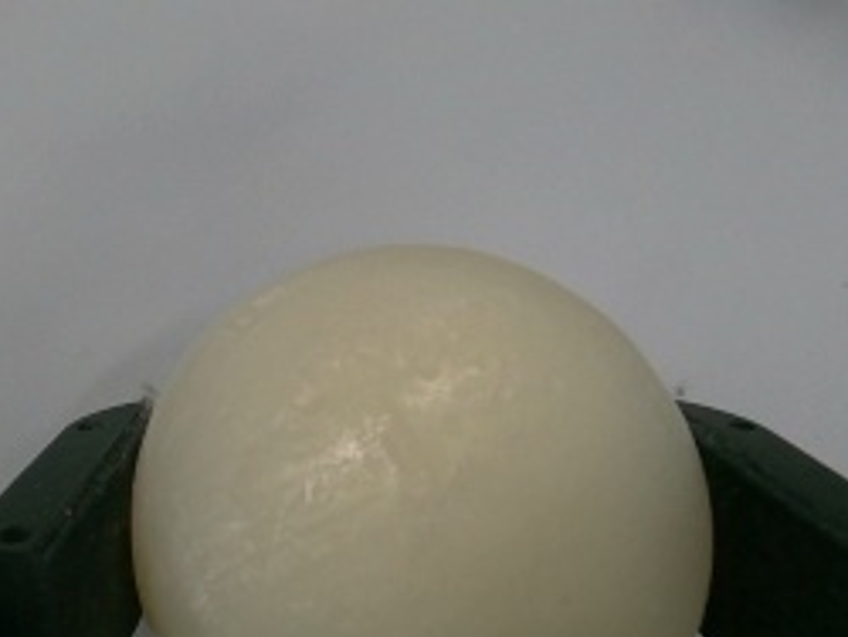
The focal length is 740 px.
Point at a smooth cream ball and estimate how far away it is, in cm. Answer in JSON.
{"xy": [422, 530], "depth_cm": 7.0}
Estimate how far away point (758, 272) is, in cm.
13.2
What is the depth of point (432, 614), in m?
0.069
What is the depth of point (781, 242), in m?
0.135
